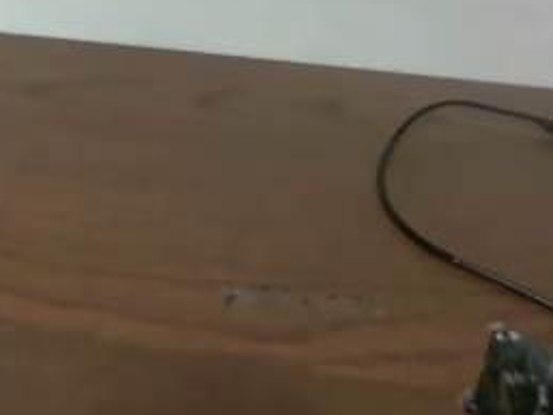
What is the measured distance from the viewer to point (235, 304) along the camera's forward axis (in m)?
0.361

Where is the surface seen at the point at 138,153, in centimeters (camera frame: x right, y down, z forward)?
(-9.2, -3.6, 45.8)

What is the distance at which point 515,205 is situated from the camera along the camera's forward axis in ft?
1.603

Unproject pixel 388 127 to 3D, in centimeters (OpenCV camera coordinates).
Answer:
(7.9, -6.0, 54.8)

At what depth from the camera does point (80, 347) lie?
0.314m

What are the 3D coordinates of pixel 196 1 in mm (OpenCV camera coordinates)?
(-66, -172, 573)

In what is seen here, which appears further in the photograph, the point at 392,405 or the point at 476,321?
the point at 476,321

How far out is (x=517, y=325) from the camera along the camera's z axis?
39.0 cm

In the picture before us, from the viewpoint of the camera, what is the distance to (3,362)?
297 mm

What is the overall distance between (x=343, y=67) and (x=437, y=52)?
0.253 feet

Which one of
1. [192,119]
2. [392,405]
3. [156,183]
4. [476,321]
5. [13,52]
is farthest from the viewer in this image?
[13,52]

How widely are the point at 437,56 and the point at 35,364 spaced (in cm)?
45.2

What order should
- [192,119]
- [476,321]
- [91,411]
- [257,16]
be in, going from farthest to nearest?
[257,16]
[192,119]
[476,321]
[91,411]

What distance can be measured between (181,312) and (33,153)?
165 mm

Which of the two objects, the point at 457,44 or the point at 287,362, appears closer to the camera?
the point at 287,362

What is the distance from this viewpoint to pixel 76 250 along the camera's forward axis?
0.367 metres

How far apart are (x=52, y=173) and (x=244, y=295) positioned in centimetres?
14.9

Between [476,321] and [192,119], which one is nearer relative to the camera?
[476,321]

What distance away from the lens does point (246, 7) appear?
1.912 ft

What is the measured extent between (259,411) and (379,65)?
0.393 metres

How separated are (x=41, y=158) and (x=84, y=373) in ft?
0.587

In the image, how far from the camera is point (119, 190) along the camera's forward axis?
420 mm

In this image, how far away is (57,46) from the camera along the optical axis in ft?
1.874
